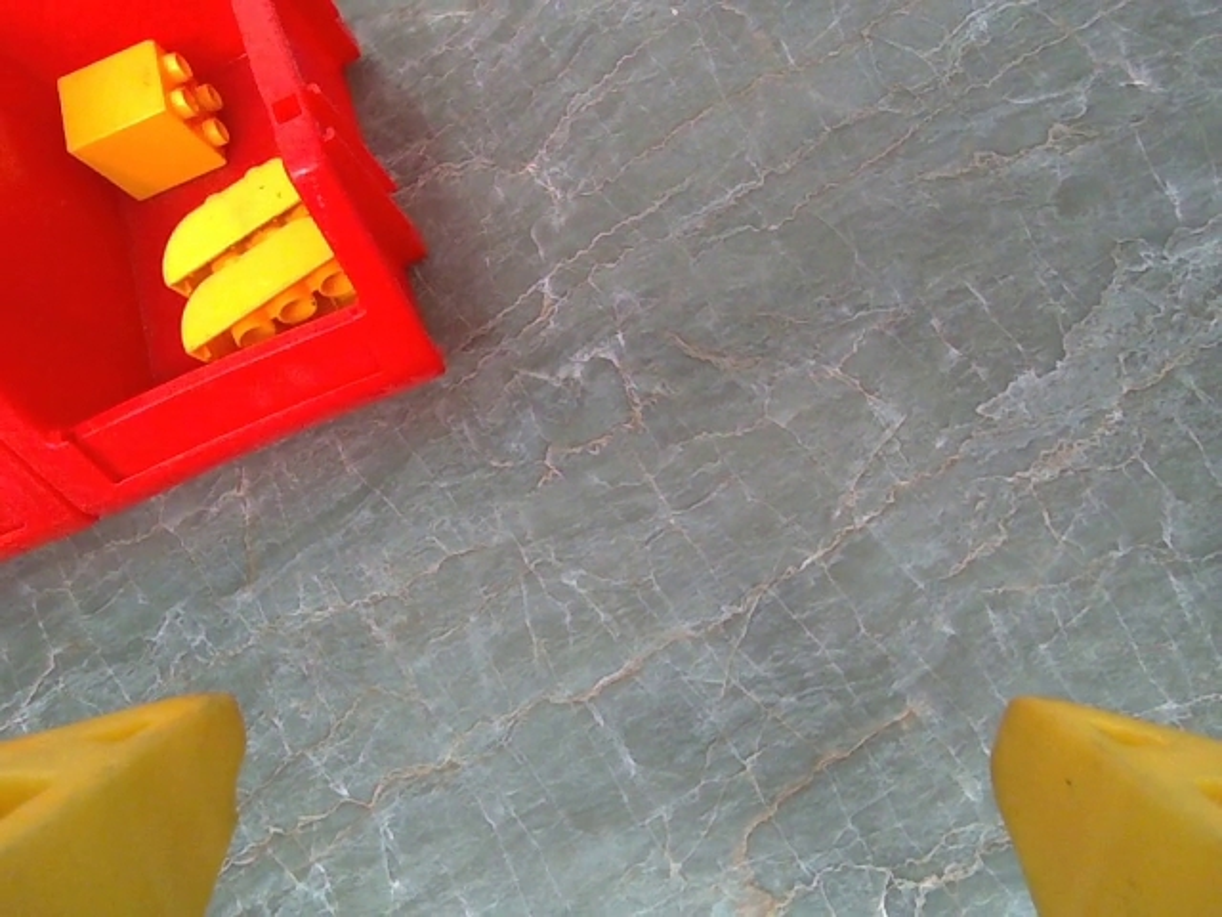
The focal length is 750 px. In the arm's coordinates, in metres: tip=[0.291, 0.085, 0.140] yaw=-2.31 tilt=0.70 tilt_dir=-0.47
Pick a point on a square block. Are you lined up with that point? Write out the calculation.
Square block: at (142, 123)
Spot straight below the gripper: (716, 668)
Gap right in the image ≈ -0.185 m
Gap up in the image ≈ 0.178 m
Image right, in the arm's axes = (cos(yaw), sin(yaw)) = (cos(-2.31), sin(-2.31)) = (-0.674, -0.739)
Image up, in the arm's axes = (-sin(yaw), cos(yaw)) = (0.739, -0.674)
Move = gap right × image right + gap up × image up = -0.185 × (-0.674, -0.739) + 0.178 × (0.739, -0.674) = (0.256, 0.017) m
Target = tip + move = (0.291, 0.085) + (0.256, 0.017) = (0.547, 0.102) m
Distance to move = √(0.256² + 0.017²) = 0.257 m
Lined up (within 0.02 m)? 0.257 ≥ 0.02, so no
